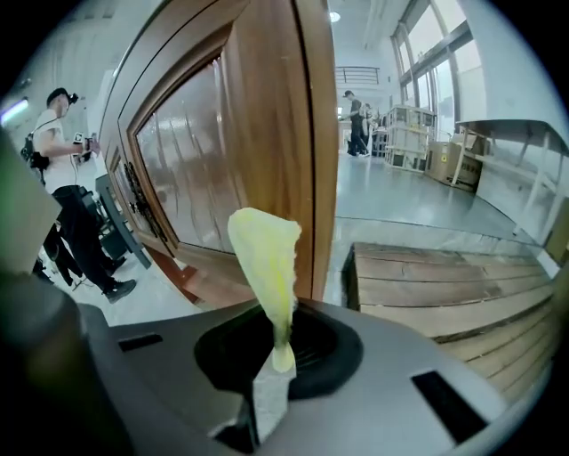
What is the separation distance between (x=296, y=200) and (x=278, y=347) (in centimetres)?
11.6

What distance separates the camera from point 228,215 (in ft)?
0.389

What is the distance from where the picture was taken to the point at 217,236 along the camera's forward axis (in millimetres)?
145

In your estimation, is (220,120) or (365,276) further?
(365,276)

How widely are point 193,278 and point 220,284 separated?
0.158m

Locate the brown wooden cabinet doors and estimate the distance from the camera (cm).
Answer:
(190, 151), 9.4 cm

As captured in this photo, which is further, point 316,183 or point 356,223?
point 356,223

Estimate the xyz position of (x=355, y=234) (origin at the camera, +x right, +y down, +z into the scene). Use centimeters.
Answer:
(27.9, 1.9, 49.4)

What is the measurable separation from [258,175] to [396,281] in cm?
47.7

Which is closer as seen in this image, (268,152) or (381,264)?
(268,152)

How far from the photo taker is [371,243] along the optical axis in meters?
0.483

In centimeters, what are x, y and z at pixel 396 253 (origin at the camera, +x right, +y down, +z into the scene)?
(42.5, 8.9, 41.7)

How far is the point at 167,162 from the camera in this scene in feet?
0.357

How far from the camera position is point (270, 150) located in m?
0.069

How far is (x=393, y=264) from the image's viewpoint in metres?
0.383

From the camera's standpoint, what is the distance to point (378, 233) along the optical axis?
1.495 feet

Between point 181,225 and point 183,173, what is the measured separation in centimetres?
8.5

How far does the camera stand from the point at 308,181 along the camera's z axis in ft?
0.237
